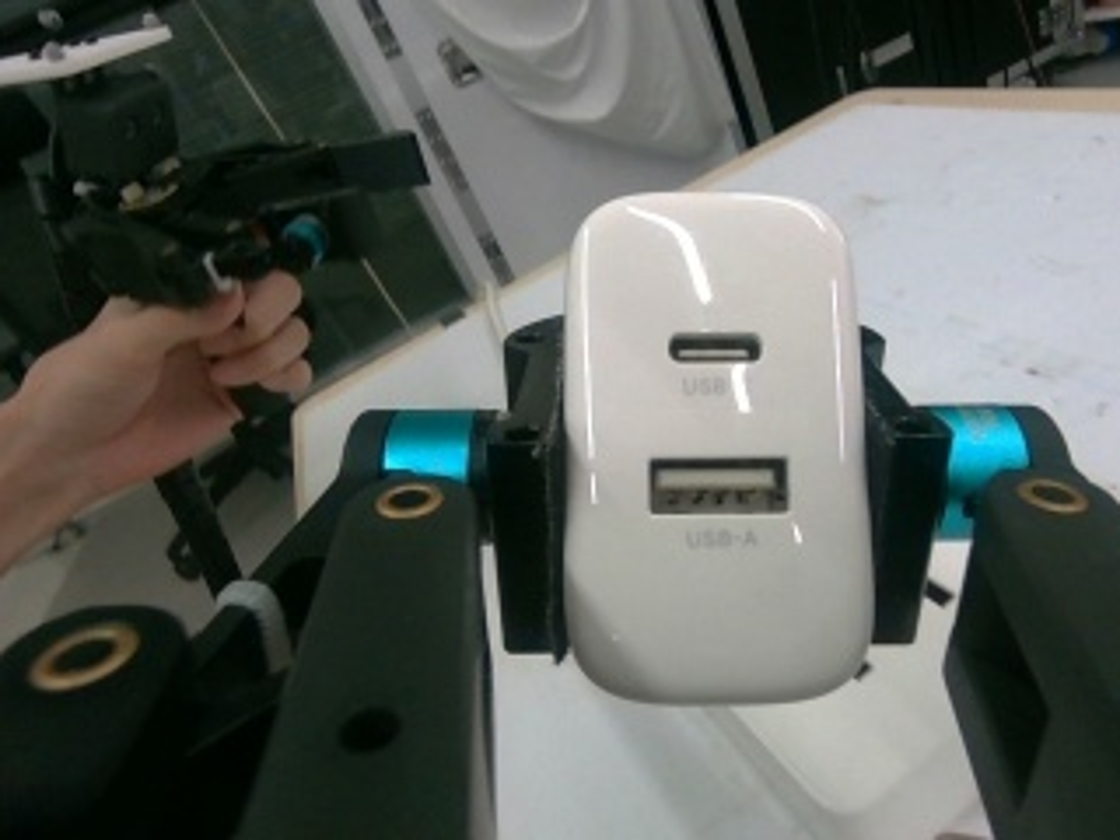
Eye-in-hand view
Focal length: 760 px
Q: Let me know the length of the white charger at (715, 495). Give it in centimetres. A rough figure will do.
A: 6 cm.
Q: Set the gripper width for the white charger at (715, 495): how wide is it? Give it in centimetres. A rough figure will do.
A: 3 cm or so.
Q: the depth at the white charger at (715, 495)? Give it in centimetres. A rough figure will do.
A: I'd say 9 cm.
